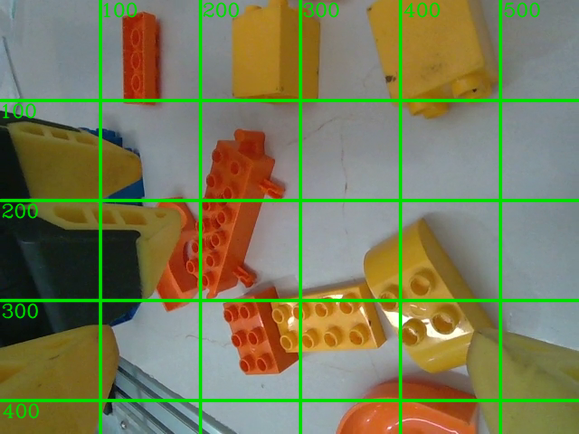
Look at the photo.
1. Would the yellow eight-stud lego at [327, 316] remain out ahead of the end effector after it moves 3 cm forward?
Yes.
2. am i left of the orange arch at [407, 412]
Yes.
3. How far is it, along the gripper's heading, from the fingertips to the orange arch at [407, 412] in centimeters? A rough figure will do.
4 cm.
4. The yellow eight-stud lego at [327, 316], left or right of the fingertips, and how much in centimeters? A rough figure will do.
Right by 2 cm.
